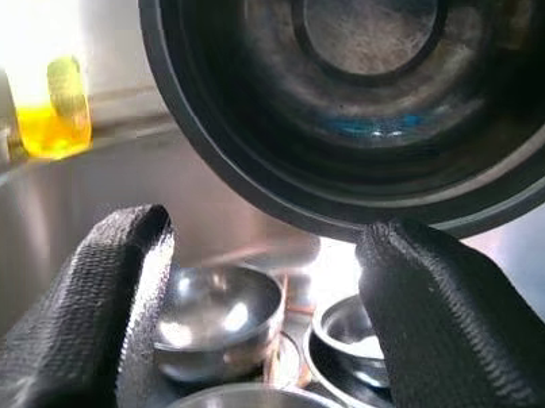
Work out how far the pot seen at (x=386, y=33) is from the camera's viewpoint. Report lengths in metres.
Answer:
0.165 m
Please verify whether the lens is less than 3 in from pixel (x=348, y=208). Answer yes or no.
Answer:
no
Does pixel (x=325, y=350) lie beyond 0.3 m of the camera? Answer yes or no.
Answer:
yes
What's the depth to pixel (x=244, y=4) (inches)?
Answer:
6.1 in
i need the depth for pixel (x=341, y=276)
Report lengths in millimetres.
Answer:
618 mm
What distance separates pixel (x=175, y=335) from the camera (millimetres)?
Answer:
531 mm
